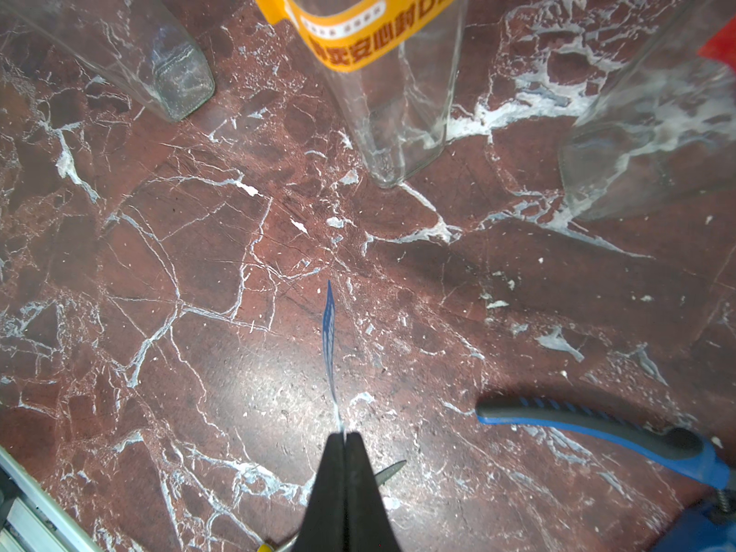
Which of the thin strip at <328, 329> and the orange label at <352, 47> is at the greater distance from the camera?
a: the orange label
b: the thin strip
Answer: b
For this image, determine the depth of point <533, 104>.
a: 11.0 centimetres
b: 5.9 centimetres
c: 20.7 centimetres
d: 38.8 centimetres
Answer: c
What distance is there between the thin strip at <328, 329> and the orange label at <352, 47>?
a: 16.4 centimetres
b: 7.9 centimetres
Answer: a
Is point <547, 307> more distant from the camera than 10 centimetres?
a: Yes
b: No
Answer: a
Tell me how far into the scene point <200, 427> sits, measured from the camera.
a: 45.0 centimetres
b: 87.0 centimetres
c: 23.2 centimetres
d: 168.3 centimetres
Answer: c
What distance separates point <277, 40> from the camera?
a: 12.2 centimetres
b: 24.0 centimetres
Answer: b
